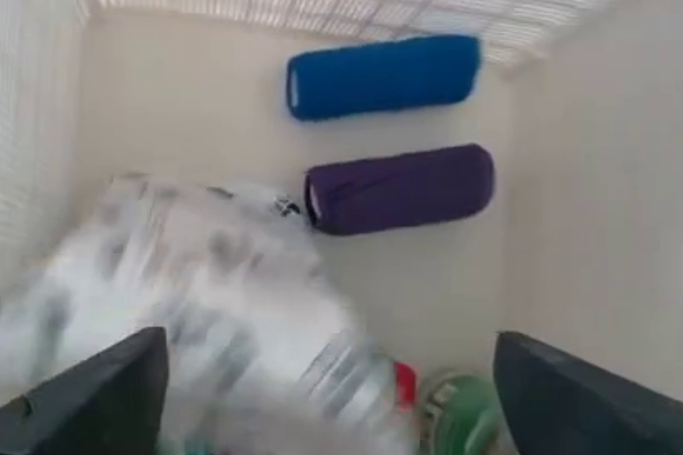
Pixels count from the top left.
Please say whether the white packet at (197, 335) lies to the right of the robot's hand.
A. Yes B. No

B

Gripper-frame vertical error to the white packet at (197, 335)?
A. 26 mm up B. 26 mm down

B

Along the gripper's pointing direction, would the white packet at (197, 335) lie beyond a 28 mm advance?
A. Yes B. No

A

